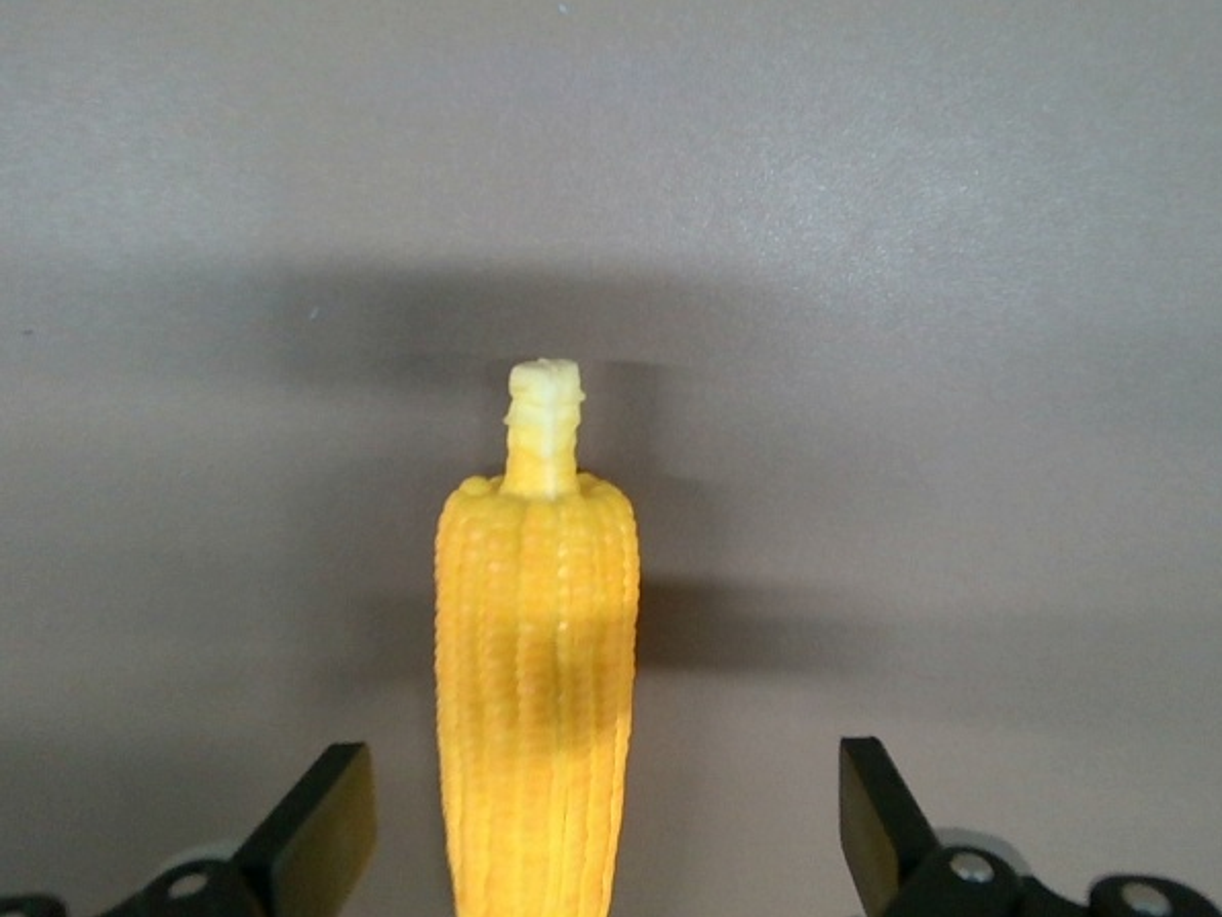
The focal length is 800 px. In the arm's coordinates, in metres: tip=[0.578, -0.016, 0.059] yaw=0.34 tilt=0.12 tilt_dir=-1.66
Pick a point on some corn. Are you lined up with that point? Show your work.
Corn: at (540, 706)
Spot straight below the gripper: (621, 677)
Offset right in the picture ≈ -0.018 m
Offset up in the picture ≈ -0.003 m
Picture right, in the arm's axes = (cos(yaw), sin(yaw)) = (cos(0.34), sin(0.34)) = (0.943, 0.333)
Picture up, in the arm's axes = (-sin(yaw), cos(yaw)) = (-0.333, 0.943)
Move = offset right · picture right + offset up · picture up = -0.018 · (0.943, 0.333) + (-0.003) · (-0.333, 0.943) = (-0.016, -0.009) m
New position = tip + move = (0.578, -0.016) + (-0.016, -0.009) = (0.562, -0.025) m
Distance to move = √((-0.016)² + (-0.009)²) = 0.018 m
Lined up (within 0.02 m)? 0.018 < 0.02, so yes
